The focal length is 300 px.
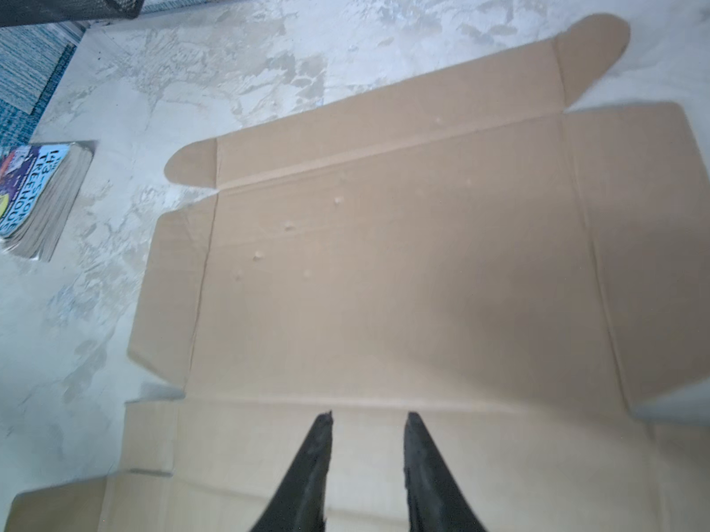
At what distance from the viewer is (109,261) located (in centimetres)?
31.0

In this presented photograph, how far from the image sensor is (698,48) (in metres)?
0.161

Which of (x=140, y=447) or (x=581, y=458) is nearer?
(x=581, y=458)

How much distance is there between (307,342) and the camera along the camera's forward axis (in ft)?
0.680

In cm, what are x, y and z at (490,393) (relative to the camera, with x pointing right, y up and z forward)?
(7.3, -6.4, 15.9)

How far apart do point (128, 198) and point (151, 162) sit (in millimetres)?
43

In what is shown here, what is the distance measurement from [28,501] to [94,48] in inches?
20.81

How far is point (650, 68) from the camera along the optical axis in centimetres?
16.7

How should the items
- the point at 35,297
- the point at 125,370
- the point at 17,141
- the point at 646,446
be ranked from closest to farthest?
1. the point at 646,446
2. the point at 125,370
3. the point at 35,297
4. the point at 17,141

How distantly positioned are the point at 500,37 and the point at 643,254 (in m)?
0.166

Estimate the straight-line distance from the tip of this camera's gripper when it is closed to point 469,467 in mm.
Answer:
97

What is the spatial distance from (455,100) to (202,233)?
0.756 ft

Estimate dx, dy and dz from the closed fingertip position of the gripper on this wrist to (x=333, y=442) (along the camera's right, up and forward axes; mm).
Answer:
(-15, -51, 89)

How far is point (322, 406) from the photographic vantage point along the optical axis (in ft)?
0.631

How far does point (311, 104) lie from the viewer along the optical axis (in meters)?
0.261

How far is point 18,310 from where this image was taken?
349 millimetres

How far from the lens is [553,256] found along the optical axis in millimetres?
163

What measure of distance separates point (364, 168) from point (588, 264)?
0.501 feet

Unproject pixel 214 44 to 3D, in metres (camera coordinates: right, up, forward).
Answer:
(-0.156, 0.232, 0.339)

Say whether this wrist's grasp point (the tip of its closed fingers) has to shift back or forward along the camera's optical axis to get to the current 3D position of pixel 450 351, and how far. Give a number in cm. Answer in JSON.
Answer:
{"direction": "forward", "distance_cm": 7.7}

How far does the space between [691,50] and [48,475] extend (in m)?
0.543

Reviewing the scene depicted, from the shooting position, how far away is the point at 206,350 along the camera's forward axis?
0.779 ft

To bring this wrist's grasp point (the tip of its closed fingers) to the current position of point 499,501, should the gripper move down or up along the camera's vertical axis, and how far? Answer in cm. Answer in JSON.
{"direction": "down", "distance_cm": 6.0}

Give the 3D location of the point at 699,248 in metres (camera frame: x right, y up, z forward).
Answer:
(0.170, 0.008, 0.140)

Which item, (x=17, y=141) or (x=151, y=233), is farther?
(x=17, y=141)

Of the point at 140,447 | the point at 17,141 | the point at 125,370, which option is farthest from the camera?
the point at 17,141

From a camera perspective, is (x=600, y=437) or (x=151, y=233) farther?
(x=151, y=233)
